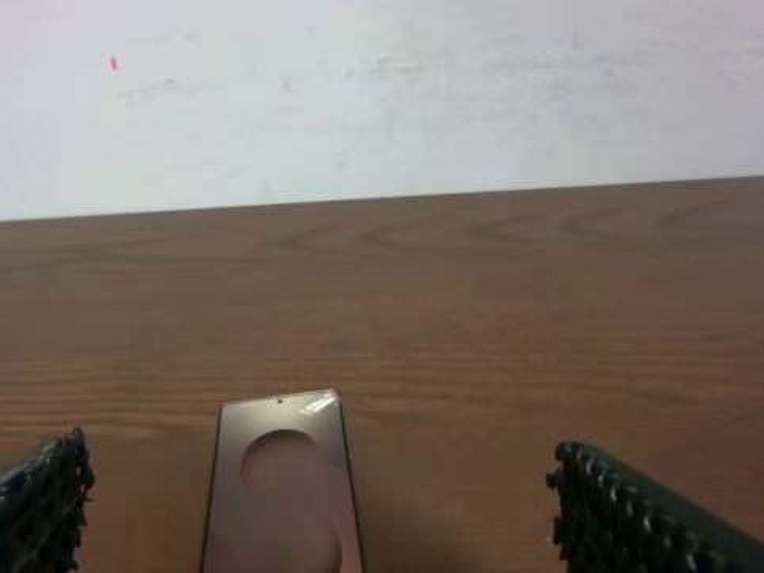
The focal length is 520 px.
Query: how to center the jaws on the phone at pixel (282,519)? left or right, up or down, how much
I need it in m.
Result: In its own frame, the gripper should go toward the phone at pixel (282,519) by 0.025 m left and 0.150 m down.
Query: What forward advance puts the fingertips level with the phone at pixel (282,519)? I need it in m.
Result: The phone at pixel (282,519) lies ahead of the gripper tips, along the gripper axis, by 0.113 m.
